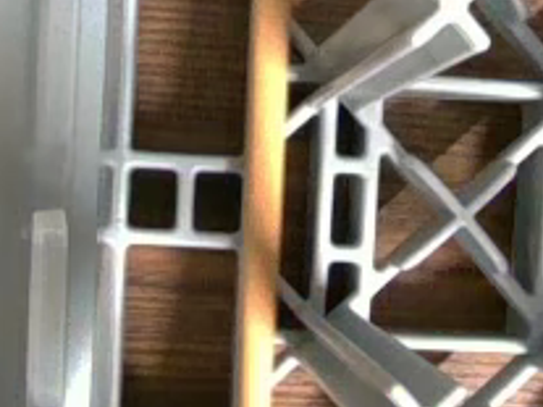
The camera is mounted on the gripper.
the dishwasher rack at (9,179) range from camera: 98 millimetres
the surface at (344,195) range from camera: 179 millimetres
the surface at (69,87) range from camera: 134 millimetres
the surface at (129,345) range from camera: 184 millimetres
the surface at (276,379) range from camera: 184 millimetres
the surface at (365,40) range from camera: 138 millimetres
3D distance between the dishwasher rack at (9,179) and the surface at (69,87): 39 millimetres
